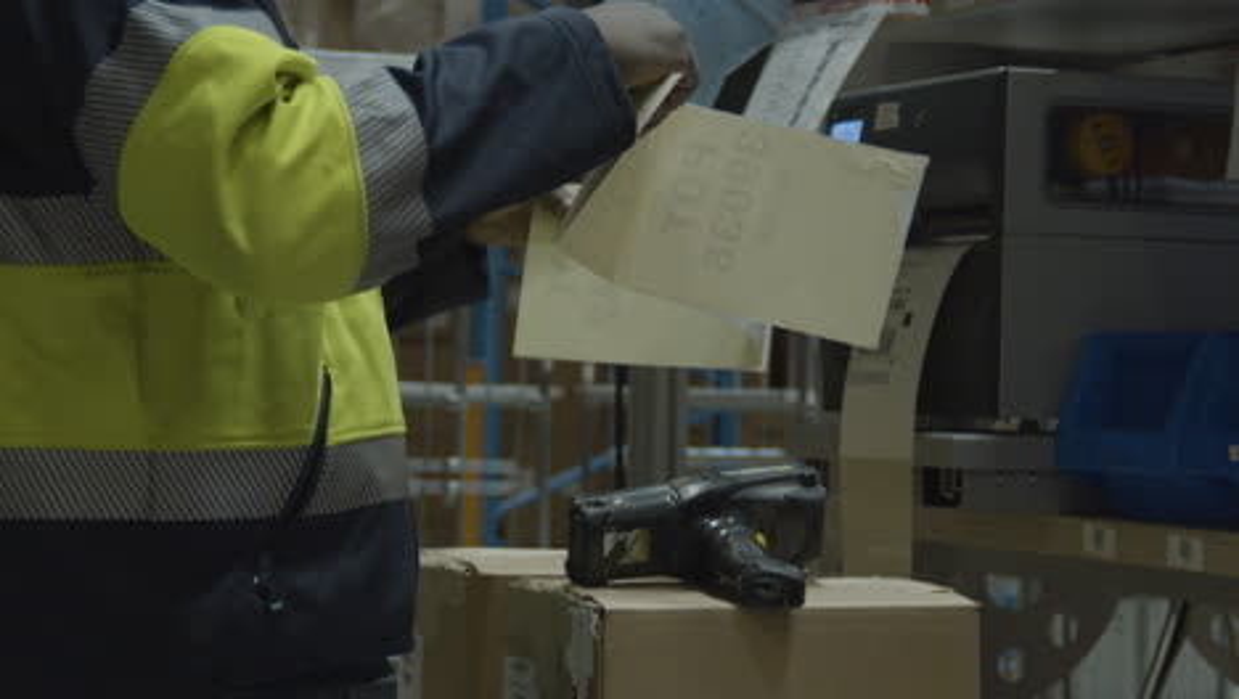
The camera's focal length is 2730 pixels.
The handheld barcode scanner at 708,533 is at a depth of 6.9 ft.
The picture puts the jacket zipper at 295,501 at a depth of 5.8 ft.
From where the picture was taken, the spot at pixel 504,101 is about 5.7 ft away.
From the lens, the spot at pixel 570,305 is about 7.5 ft away.
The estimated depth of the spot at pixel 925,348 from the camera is 8.1 ft.
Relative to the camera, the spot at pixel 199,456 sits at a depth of 5.7 ft.
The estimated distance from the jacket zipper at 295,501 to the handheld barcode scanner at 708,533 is 1.5 ft.
